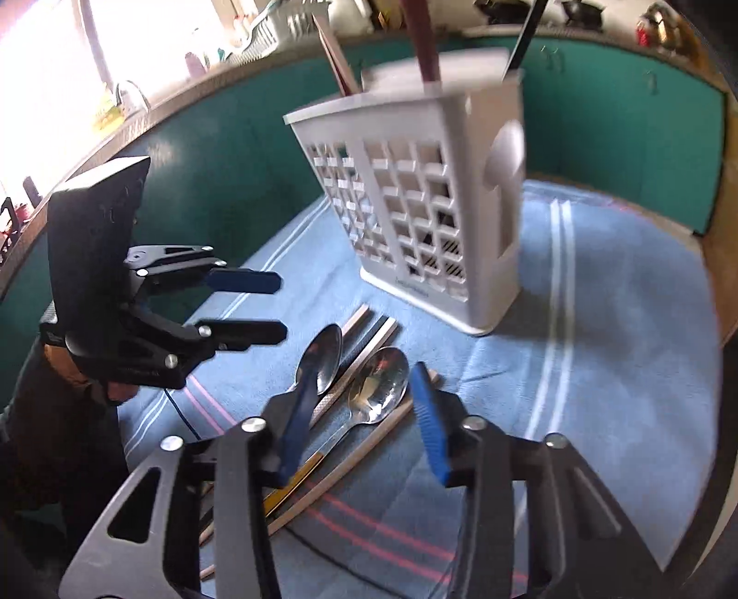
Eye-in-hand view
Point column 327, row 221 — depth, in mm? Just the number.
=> 360
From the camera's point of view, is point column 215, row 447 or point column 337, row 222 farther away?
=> point column 337, row 222
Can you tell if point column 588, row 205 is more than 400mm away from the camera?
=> No.
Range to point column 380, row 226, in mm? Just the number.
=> 191
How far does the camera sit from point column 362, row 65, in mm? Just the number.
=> 637
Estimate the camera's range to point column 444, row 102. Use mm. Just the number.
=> 83
